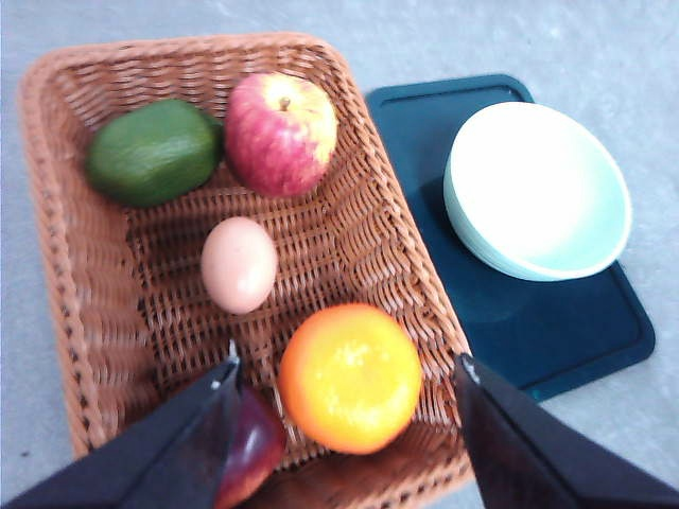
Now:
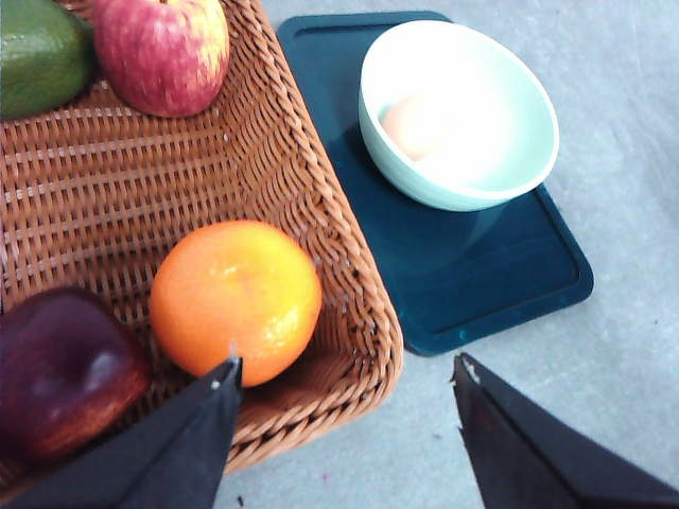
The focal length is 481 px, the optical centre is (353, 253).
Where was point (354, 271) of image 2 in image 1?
[450, 351]
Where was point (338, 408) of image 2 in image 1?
[443, 479]
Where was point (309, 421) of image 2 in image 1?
[419, 490]
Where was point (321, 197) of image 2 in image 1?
[419, 280]
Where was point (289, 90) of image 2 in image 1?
[388, 180]
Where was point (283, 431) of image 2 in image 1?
[399, 499]
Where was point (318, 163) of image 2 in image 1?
[416, 249]
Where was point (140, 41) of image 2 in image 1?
[269, 148]
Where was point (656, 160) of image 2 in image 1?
out of view
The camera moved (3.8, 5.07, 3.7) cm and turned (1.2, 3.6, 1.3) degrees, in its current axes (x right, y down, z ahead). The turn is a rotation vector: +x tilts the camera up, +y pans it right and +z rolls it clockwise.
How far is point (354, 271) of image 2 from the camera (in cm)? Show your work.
Match in image 1: (450, 351)
Lens distortion: small
Corrected for the turn = (450, 351) rotated by (-1.2, -3.6, -1.3) degrees = (422, 359)
Disparity in y = 359 - 271 = 88 px
Pixels from centre = 359 - 253 = 106 px
Depth = (focal length · move down - pixels from centre · move ahead) / disparity = (481 · 5.07 - 106 · 3.7) / 88 = (2438.67 - 392.2) / 88 = 2046.47 / 88 = 23.3 cm
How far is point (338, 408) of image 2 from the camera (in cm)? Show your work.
Match in image 1: (443, 479)
Lens distortion: small
Corrected for the turn = (443, 479) rotated by (-1.2, -3.6, -1.3) degrees = (418, 487)
Disparity in x = 418 - 338 = 80 px
Pixels from centre = 418 - 353 = 65 px
Depth = (focal length · move right - pixels from centre · move ahead) / disparity = (481 · 3.8 - 65 · 3.7) / 80 = (1827.8 - 240.5) / 80 = 1587.3 / 80 = 19.8 cm
